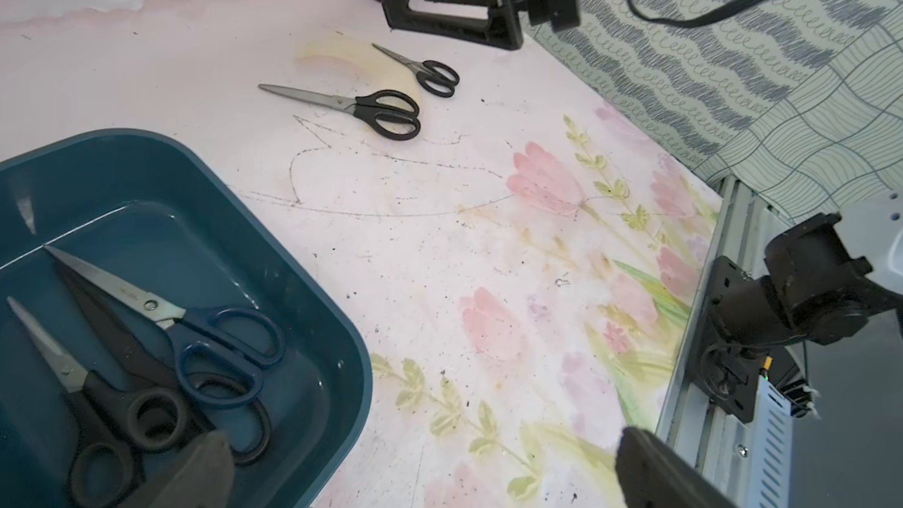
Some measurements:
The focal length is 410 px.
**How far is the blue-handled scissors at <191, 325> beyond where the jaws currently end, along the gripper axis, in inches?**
6.1

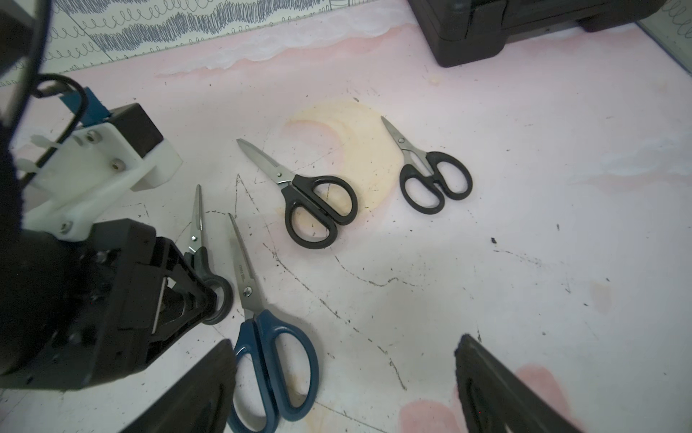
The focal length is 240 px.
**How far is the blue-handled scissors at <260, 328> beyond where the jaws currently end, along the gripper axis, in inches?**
2.5

